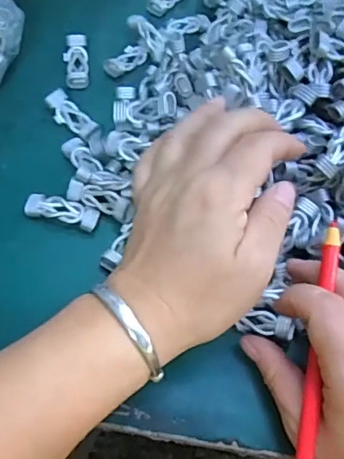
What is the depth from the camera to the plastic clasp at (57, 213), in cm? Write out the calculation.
Edge pixels: (26, 201), (98, 220)
Real size across the line of sight ≈ 4.8 cm
Apparent size = √((98 - 26)² + (220 - 201)²) = 74 px
Focal length ≈ 500 px
Depth = focal length × real size / apparent size = 500 × 4.8 / 74 = 32.4 cm
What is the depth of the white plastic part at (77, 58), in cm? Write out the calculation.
Edge pixels: (74, 33), (77, 89)
Real size across the line of sight ≈ 4.1 cm
Apparent size = √((77 - 74)² + (89 - 33)²) = 56 px
Depth = focal length × real size / apparent size = 500 × 4.1 / 56 = 36.6 cm
